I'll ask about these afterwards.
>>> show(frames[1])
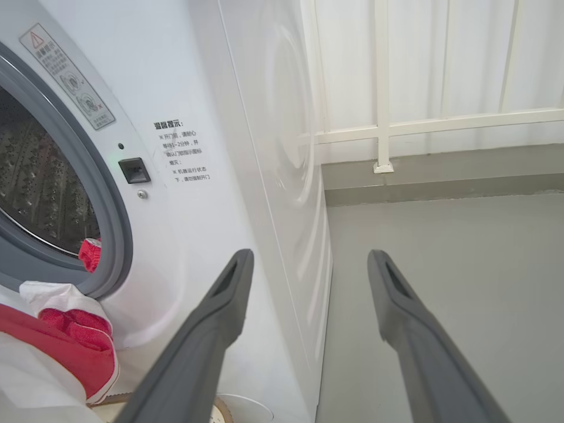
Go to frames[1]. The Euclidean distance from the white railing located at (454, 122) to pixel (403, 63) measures 0.29 metres.
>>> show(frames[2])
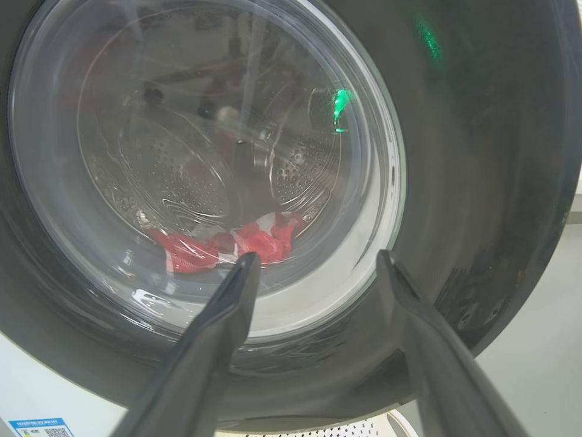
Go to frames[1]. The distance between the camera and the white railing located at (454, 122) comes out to 1.06 metres.
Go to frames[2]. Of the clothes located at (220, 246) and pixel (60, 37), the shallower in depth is pixel (60, 37).
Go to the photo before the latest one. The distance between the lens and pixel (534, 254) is 0.71 metres.
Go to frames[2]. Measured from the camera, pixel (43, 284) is 0.29 metres away.
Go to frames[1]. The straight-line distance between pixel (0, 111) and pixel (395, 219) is 1.02 metres.
